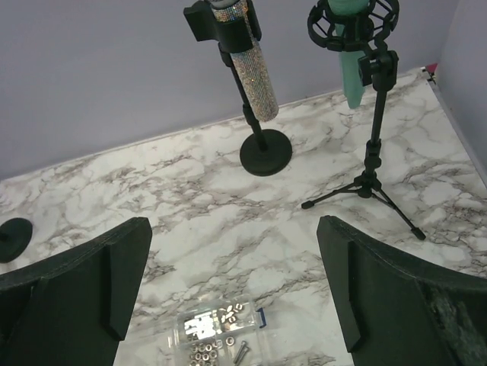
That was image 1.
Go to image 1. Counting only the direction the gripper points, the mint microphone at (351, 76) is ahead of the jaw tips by 10.7 inches.
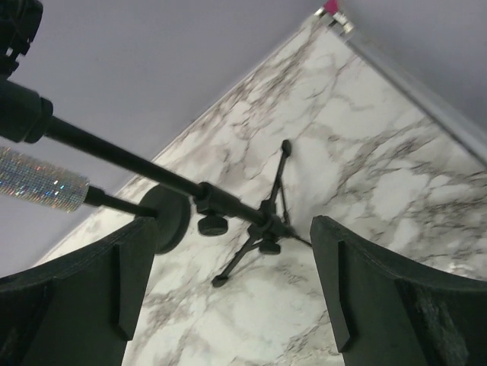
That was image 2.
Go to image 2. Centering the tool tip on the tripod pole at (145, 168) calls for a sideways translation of 2.0 inches left.
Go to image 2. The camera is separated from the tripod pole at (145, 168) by 6.7 inches.
